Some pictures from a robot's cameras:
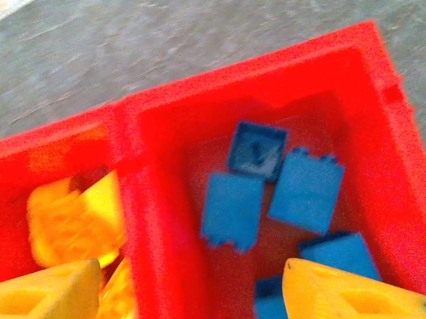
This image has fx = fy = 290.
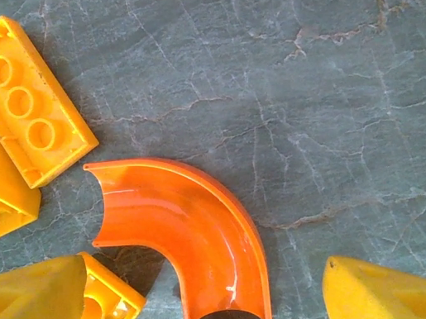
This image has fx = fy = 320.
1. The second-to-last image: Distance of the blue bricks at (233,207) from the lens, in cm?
About 16.7 cm
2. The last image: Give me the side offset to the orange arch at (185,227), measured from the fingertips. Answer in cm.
0.8 cm left
